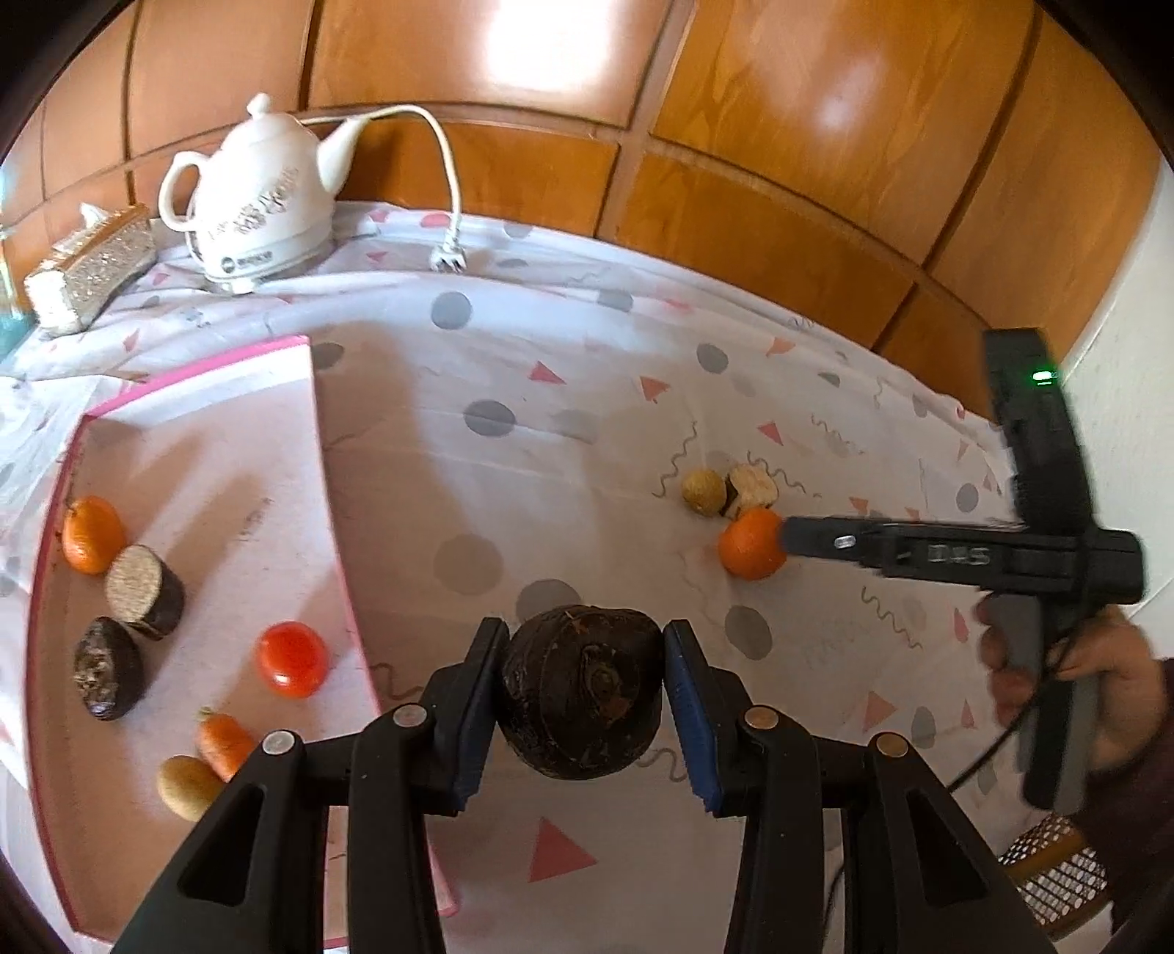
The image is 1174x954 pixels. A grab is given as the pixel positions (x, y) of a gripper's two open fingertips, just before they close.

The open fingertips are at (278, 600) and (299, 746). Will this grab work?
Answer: Yes

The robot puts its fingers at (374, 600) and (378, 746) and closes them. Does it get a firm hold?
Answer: No

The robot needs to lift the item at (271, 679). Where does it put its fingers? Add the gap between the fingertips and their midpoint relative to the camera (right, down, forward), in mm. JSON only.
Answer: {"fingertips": [[299, 735], [302, 605]], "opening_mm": 56, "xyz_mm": [-112, 61, 144]}

